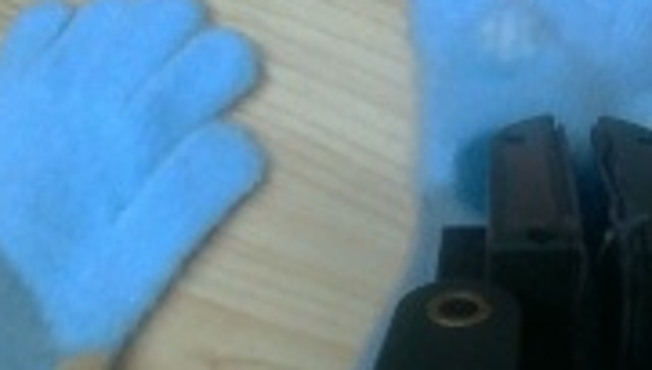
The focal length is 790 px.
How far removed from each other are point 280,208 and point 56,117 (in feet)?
0.205

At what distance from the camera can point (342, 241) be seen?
0.620 ft

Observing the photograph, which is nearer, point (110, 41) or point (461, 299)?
point (461, 299)

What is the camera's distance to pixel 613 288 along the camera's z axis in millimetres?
80

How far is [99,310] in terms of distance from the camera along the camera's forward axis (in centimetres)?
18.6

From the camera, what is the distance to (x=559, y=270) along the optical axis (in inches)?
2.98

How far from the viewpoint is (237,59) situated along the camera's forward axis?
0.213m

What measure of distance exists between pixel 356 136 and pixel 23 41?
9.7 cm

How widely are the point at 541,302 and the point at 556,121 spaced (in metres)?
0.042

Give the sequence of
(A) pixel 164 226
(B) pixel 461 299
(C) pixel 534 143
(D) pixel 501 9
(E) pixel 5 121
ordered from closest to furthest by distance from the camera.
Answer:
1. (B) pixel 461 299
2. (C) pixel 534 143
3. (D) pixel 501 9
4. (A) pixel 164 226
5. (E) pixel 5 121

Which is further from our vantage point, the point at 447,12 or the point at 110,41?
the point at 110,41

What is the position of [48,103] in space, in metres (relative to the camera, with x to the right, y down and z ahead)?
(-0.068, -0.021, 0.217)

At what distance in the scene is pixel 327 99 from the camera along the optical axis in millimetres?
208

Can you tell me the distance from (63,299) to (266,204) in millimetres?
48

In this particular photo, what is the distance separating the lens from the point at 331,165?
19.9cm

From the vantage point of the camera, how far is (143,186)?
0.655 feet

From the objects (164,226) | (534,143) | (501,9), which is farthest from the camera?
(164,226)

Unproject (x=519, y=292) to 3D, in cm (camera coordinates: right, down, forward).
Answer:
(1.9, 1.1, 7.7)

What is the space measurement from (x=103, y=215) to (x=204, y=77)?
0.138 ft

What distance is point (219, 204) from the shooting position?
0.195 m

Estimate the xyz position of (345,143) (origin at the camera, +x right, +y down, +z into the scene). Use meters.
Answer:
(0.006, -0.011, 0.200)

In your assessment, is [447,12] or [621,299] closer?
[621,299]

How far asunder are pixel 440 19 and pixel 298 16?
0.101 m
